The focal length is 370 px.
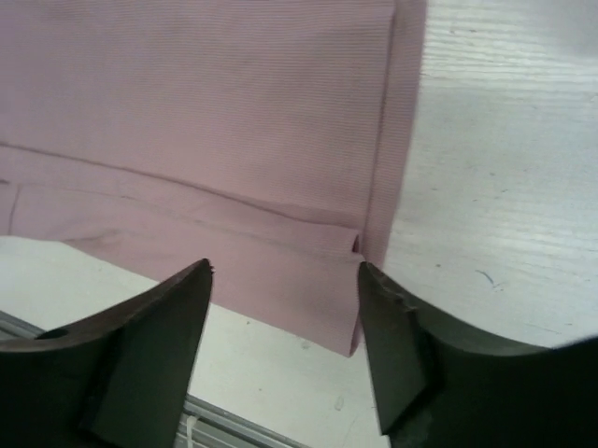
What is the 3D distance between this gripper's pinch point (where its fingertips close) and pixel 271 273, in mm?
111

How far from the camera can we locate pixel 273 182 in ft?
0.776

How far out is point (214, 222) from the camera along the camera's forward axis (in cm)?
26.4

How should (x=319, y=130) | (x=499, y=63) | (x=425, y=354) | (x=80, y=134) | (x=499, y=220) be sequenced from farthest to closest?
1. (x=80, y=134)
2. (x=319, y=130)
3. (x=499, y=220)
4. (x=499, y=63)
5. (x=425, y=354)

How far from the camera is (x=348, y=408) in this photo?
272 mm

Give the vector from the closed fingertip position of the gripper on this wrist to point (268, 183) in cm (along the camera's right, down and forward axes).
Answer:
(-1.4, -4.7, 8.9)

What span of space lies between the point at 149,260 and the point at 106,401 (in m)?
0.249

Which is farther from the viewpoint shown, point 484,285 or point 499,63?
point 484,285

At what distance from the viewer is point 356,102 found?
0.660 ft

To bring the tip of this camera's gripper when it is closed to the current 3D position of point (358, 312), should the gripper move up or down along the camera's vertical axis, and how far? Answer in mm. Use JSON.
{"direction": "down", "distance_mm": 38}

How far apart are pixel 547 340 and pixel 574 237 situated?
0.201 ft

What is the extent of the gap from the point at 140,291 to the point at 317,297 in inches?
6.65

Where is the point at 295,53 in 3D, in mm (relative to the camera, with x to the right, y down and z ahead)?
(-2, -99, 205)

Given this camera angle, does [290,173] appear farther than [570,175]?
Yes

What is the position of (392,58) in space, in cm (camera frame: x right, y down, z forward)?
(4.8, -8.8, 18.7)

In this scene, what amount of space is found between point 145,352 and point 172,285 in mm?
29

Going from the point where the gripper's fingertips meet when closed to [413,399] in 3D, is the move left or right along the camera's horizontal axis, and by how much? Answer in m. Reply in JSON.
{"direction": "right", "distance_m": 0.031}

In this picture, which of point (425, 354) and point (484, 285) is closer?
point (425, 354)

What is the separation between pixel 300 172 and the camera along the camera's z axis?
0.227 m

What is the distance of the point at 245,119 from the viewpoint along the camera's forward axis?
230 mm

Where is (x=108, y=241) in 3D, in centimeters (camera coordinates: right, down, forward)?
(-16.5, 1.0, 31.4)

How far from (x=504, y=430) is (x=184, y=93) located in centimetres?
24.7

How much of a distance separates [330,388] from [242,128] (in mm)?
198

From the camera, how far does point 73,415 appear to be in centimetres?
6.2

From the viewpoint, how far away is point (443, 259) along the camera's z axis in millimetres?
211

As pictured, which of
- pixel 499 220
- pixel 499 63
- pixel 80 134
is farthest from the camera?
pixel 80 134

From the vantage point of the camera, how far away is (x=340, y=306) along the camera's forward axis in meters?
0.245
